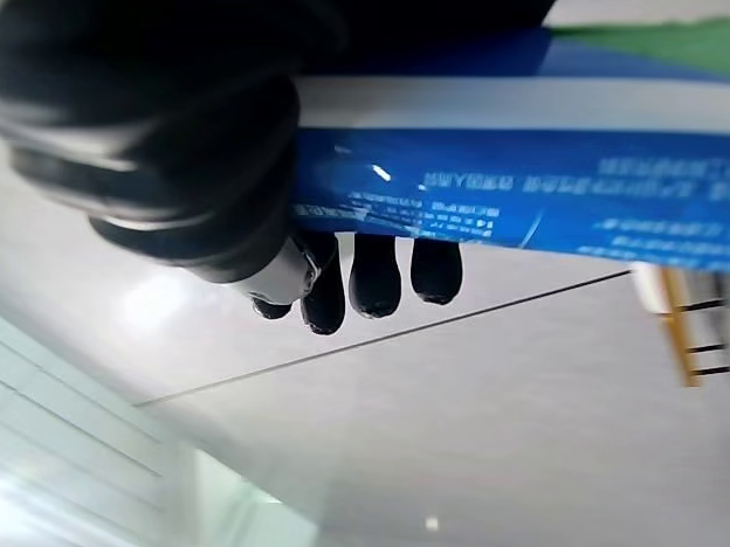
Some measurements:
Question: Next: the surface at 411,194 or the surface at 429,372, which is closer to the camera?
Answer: The surface at 411,194.

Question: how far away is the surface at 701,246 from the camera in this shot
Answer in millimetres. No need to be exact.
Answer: About 81 mm.

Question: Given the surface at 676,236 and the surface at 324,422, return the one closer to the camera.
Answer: The surface at 676,236.

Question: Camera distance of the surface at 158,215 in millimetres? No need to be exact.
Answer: About 61 mm.

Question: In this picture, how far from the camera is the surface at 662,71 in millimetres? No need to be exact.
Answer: About 70 mm.

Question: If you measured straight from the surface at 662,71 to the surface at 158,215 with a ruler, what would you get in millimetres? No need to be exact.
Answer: About 92 mm.

